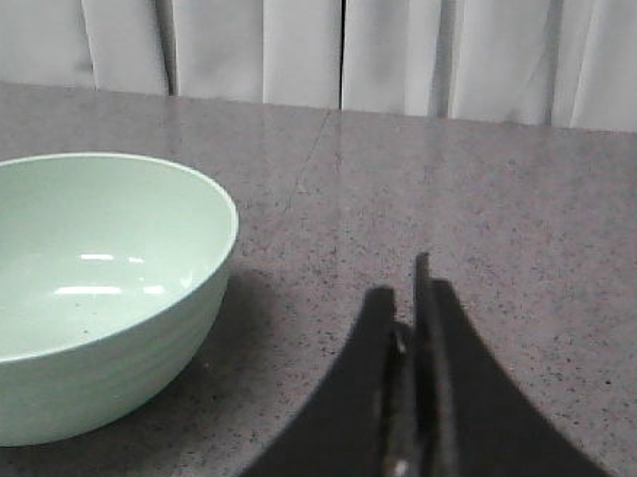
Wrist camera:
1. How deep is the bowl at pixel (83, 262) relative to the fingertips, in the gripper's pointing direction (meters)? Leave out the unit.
0.313
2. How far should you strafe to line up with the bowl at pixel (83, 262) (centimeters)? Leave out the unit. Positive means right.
-20.9
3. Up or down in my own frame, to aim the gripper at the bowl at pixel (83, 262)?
down
